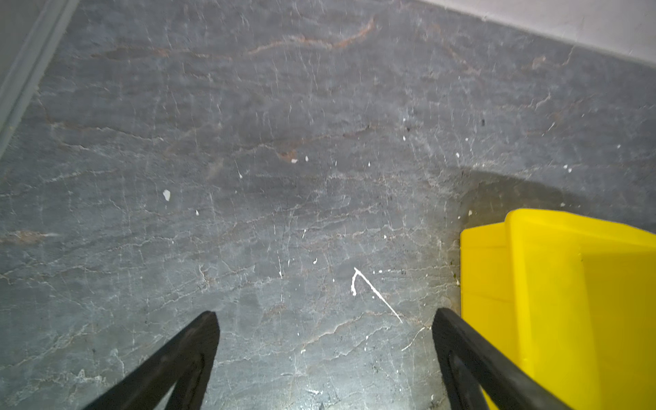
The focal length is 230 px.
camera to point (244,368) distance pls About 20 cm from the camera.
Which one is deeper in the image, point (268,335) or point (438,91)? Point (438,91), by depth.
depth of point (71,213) Looks like 21 cm.
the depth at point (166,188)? 23 cm, roughly.
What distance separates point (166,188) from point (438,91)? Straight line: 34 cm.
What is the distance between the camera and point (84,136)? About 23 cm from the camera.
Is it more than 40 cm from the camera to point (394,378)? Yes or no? no
